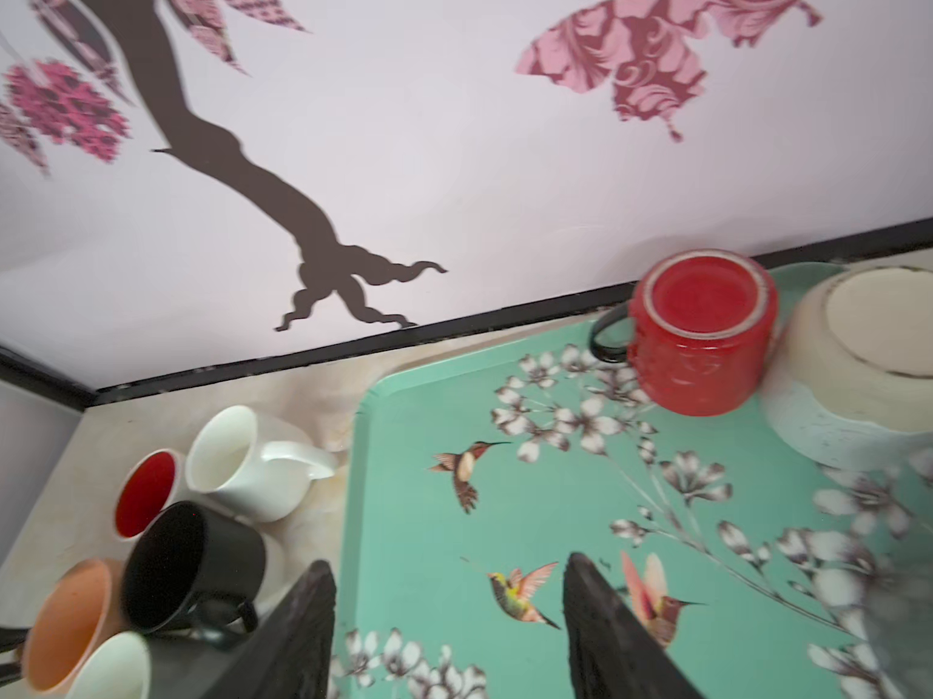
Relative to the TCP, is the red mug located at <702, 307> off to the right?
Yes
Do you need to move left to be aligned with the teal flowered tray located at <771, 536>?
No
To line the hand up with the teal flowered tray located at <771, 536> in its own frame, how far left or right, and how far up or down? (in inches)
Move the gripper 8.3in right and 5.2in down.
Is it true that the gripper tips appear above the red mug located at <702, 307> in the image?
No.
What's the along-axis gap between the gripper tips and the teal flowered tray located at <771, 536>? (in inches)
Estimated 4.6in.
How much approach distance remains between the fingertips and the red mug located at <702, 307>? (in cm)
It's 18.4cm.
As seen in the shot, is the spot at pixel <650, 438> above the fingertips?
Yes.
